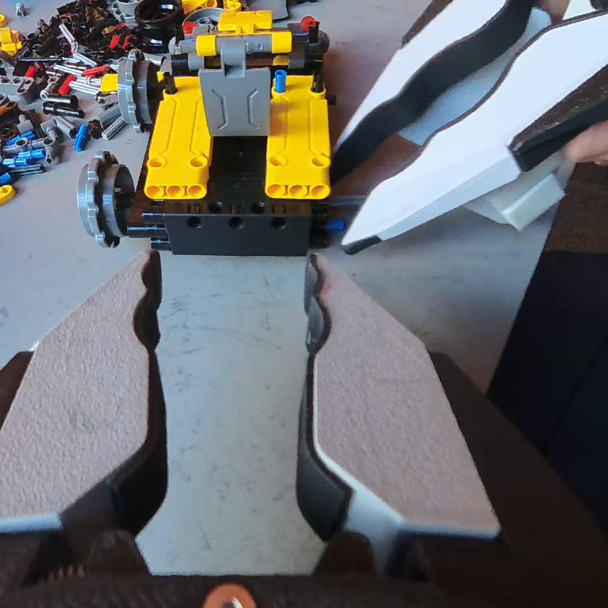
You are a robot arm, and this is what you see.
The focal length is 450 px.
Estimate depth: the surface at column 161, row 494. Roughly 7.6 cm
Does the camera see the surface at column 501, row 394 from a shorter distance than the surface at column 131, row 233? No
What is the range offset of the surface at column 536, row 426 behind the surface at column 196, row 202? Roughly 11.9 cm
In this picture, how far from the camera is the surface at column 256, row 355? Roughly 18.0 cm
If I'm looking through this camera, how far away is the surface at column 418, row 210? Roughly 16.8 cm
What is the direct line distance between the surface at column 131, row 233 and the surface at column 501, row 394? Roughly 24.2 cm
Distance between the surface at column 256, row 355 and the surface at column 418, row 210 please Roughly 8.1 cm
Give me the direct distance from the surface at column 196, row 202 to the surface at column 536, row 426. Roughly 23.7 cm
